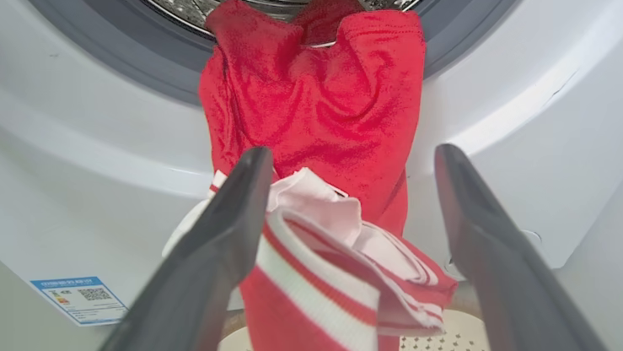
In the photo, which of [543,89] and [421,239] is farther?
[421,239]

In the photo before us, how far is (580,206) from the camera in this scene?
0.41 meters

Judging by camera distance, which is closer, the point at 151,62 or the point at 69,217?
the point at 151,62

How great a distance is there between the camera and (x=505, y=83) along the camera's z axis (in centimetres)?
31.0

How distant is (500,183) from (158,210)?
11.97 inches

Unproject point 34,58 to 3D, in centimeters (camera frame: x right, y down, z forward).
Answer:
(-18.2, -7.7, 28.6)

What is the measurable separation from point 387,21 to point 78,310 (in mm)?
467

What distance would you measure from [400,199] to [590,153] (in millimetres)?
189

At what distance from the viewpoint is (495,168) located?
13.88 inches

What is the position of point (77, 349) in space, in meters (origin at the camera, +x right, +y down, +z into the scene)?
(-0.281, 0.210, 0.555)

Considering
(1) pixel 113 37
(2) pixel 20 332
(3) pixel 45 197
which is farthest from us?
(2) pixel 20 332

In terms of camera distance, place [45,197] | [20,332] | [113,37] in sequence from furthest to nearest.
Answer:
[20,332] → [45,197] → [113,37]

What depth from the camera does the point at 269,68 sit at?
318mm

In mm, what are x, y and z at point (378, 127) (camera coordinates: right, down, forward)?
(49, -34, 296)

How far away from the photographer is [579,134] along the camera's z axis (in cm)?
32.7

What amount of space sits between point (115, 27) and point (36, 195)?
0.544 feet

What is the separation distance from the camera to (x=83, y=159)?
334 mm

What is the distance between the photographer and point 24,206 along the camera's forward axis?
367 mm

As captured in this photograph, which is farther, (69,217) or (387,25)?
(69,217)

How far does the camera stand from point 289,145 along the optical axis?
11.76 inches

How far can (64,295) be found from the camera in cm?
48.2

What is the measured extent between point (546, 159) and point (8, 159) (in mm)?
430

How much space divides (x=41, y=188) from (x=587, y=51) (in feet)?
1.41
